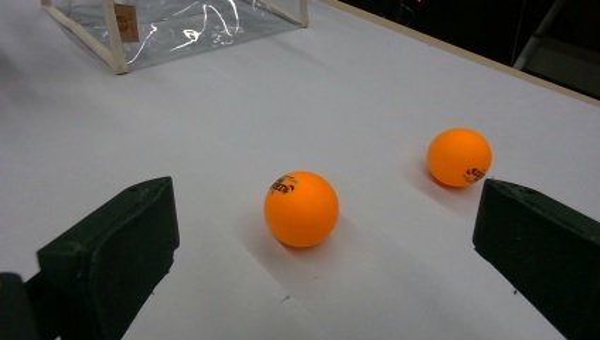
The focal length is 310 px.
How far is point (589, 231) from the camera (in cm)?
6.2
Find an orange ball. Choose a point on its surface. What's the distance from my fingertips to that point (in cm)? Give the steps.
Where the fingertips would meet: pixel (323, 187), depth ~ 11.2 cm
Orange ball: pixel (300, 200), depth ~ 14.8 cm
Ahead = object depth - fingertip depth = 14.8 - 11.2 = 3.6 cm
Right of the fingertips ~ -0.8 cm
Down from the fingertips ~ 0.8 cm
Distance = sqrt(ahead**2 + right**2 + down**2) = sqrt(3.6**2 + (-0.8)**2 + 0.8**2) = 3.8 cm
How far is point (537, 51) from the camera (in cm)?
131.1
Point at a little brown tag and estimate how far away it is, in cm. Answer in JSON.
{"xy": [123, 20], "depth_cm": 27.5}
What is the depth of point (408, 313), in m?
0.151
